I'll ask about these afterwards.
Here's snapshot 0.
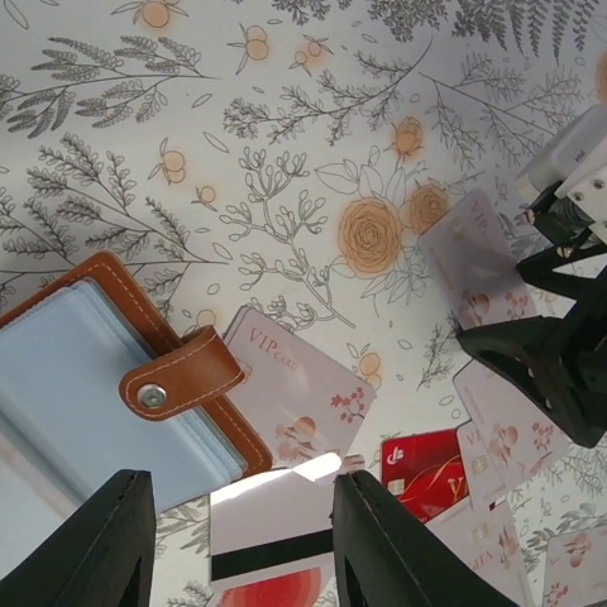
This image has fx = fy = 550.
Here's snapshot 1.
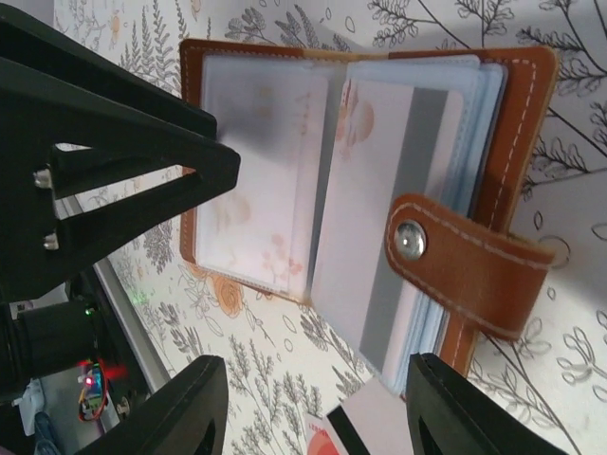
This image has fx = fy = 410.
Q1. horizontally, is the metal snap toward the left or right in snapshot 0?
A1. left

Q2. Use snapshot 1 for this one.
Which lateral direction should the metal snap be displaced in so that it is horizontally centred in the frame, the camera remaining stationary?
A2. left

